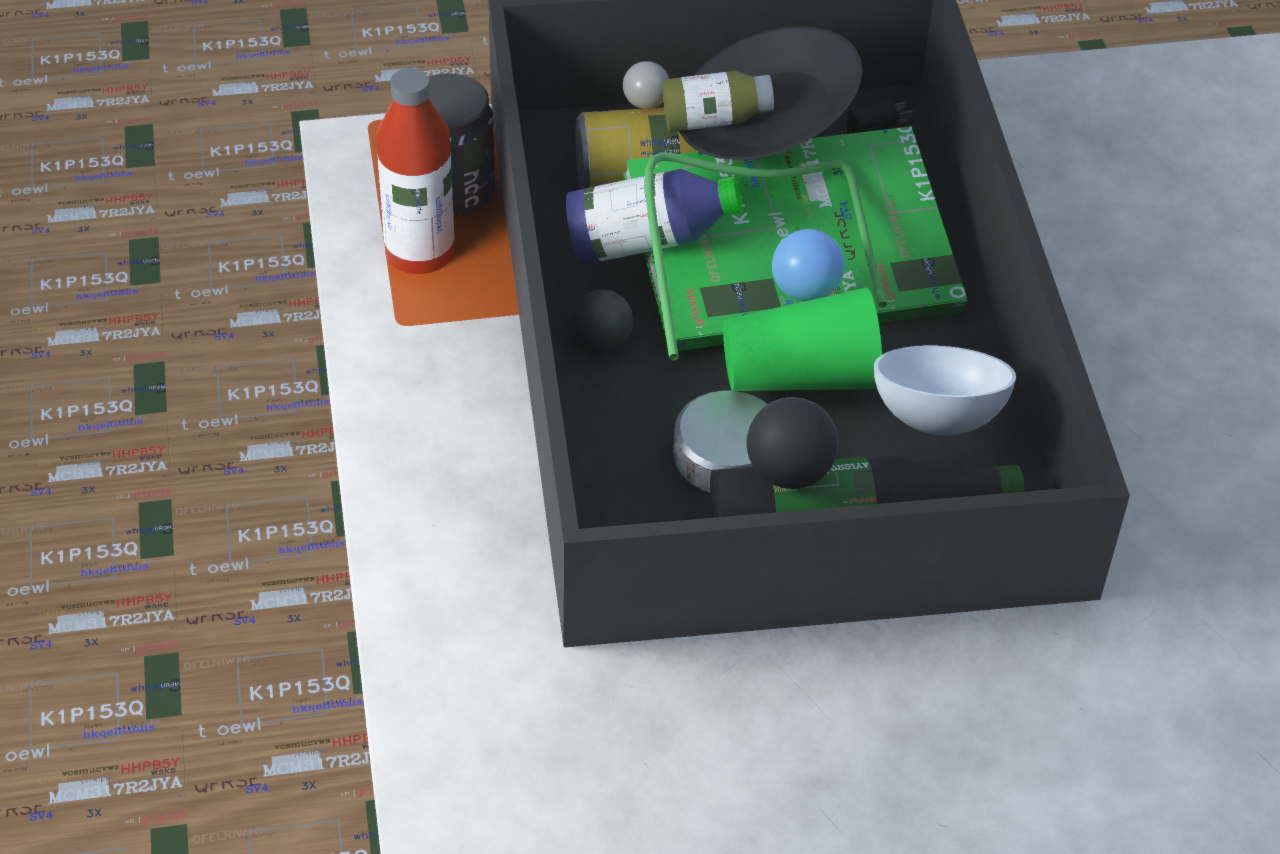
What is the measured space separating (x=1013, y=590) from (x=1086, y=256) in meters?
0.39

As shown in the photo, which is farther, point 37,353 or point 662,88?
point 37,353

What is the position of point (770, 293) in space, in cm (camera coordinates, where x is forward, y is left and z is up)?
(188.6, -10.5, 10.8)

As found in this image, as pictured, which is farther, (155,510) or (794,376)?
(155,510)

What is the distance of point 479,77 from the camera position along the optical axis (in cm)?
341.6

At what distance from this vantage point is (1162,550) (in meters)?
1.77

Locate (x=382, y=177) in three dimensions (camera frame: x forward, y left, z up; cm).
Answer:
(188.2, 20.7, 20.1)

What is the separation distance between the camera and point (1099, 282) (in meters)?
1.96

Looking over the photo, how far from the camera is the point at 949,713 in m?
1.66

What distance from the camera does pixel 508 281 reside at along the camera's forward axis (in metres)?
1.94

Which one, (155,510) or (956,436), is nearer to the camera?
(956,436)

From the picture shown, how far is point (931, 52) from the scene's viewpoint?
2.07m

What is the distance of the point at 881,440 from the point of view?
6.005 ft

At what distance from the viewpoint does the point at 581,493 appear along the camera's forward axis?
5.860ft

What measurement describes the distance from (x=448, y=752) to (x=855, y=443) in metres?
0.42

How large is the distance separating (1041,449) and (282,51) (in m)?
1.92

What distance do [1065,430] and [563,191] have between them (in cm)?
50.8
